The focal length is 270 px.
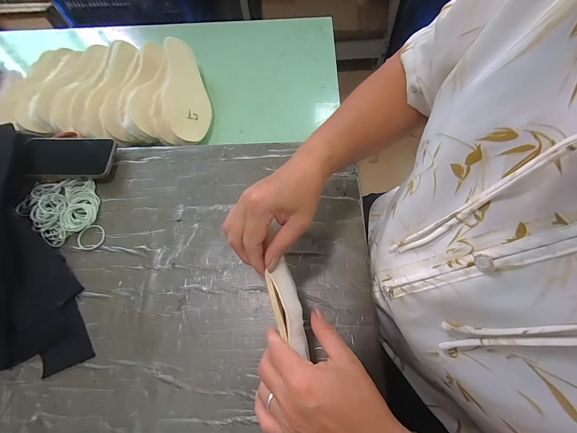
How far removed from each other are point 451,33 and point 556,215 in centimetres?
17.5

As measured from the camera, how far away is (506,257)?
193 millimetres

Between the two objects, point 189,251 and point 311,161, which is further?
point 189,251

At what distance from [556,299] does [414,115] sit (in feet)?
0.789

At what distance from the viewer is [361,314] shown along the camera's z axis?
0.345m

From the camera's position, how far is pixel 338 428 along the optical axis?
203mm

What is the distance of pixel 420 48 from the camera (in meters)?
0.291

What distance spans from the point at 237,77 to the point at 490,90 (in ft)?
1.883

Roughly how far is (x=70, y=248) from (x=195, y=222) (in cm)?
19.6

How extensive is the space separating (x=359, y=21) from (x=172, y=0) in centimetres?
92.0

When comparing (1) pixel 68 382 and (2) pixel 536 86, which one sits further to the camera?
(1) pixel 68 382

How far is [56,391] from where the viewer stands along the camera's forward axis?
33.5 cm

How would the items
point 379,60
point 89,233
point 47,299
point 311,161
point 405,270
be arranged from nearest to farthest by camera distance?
point 405,270 < point 311,161 < point 47,299 < point 89,233 < point 379,60

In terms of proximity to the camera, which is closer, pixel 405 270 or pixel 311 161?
pixel 405 270

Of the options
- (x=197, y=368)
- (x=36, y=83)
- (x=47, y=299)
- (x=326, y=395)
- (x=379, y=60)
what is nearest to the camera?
(x=326, y=395)

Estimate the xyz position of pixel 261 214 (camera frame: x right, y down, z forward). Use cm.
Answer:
(-2.5, -0.1, 25.4)

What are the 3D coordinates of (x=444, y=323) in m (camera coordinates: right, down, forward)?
(0.131, 0.090, 0.225)

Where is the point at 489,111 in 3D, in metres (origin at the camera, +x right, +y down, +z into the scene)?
(0.142, -0.074, 0.188)

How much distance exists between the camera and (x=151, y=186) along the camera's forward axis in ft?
1.479

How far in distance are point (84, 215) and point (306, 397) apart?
0.434 meters

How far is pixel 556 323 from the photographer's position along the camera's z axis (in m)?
0.164

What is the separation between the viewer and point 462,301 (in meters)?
0.208

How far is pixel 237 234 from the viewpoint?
0.891 ft
